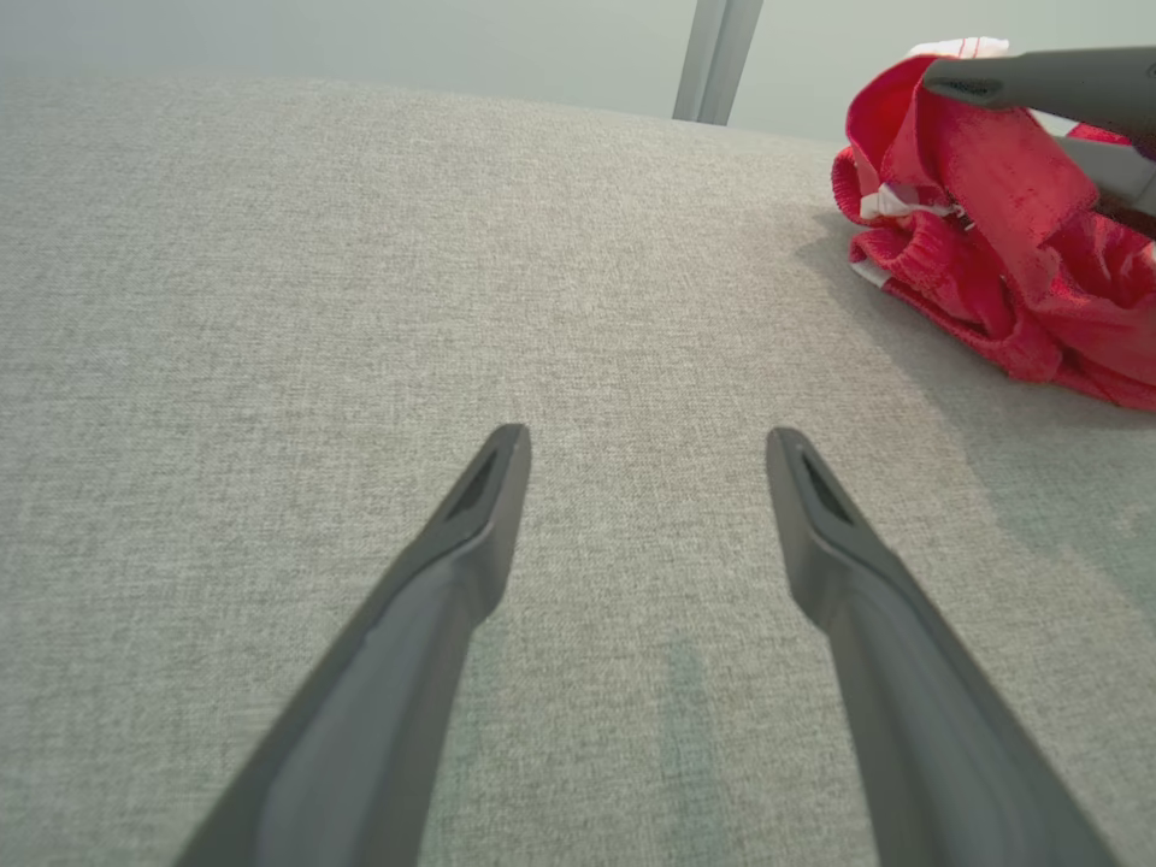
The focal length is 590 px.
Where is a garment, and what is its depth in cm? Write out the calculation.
Position in the image: (1031, 275)
Edge pixels: (974, 349), (1088, 181)
Size in the image = √((1088 - 974)² + (349 - 181)²) = 203 px
Actual size ≈ 6.9 cm
Distance from the camera = focal length × actual size / size in the image = 590 × 6.9 / 203 = 20.1 cm
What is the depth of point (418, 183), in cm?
25.3
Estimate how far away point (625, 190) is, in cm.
28.2
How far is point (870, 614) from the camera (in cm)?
7.0
